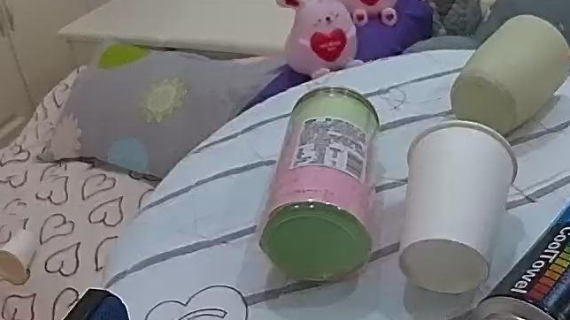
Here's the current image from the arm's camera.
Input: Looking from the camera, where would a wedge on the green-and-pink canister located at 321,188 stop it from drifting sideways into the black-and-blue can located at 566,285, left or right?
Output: right
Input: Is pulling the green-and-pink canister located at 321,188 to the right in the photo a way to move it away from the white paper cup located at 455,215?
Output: no
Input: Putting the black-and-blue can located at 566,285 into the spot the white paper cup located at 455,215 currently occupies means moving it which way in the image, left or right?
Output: left
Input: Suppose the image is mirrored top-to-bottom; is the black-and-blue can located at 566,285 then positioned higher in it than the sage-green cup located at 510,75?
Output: yes
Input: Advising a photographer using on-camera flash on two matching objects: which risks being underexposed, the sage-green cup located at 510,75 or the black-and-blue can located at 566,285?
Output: the sage-green cup
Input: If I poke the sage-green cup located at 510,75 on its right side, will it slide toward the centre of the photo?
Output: yes
